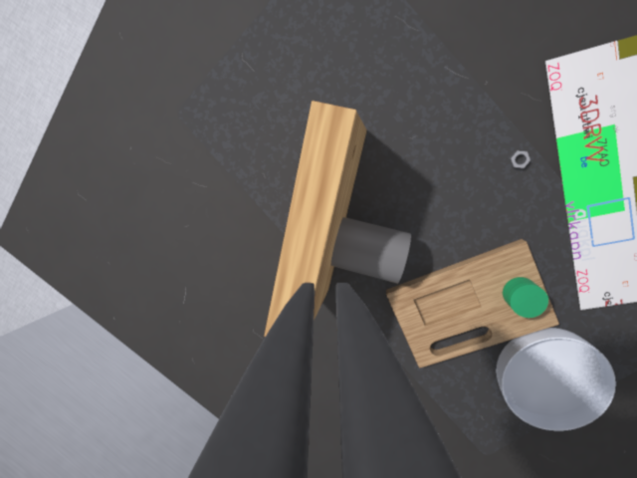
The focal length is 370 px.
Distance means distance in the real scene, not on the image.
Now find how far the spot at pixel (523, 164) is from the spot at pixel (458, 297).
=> about 12.4 centimetres
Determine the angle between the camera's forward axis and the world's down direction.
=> about 15 degrees
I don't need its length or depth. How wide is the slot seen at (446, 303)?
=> about 2.8 centimetres
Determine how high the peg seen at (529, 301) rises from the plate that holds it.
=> about 2.1 centimetres
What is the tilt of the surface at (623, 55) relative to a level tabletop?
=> about 0 degrees
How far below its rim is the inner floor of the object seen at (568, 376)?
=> about 1.8 centimetres
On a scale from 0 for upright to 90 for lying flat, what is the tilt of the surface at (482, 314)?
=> about 89 degrees
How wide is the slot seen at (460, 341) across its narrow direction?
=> about 1.5 centimetres
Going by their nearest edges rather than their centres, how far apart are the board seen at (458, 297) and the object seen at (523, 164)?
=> about 6.1 centimetres
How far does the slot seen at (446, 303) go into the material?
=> about 0.6 centimetres
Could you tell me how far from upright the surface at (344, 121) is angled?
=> about 90 degrees
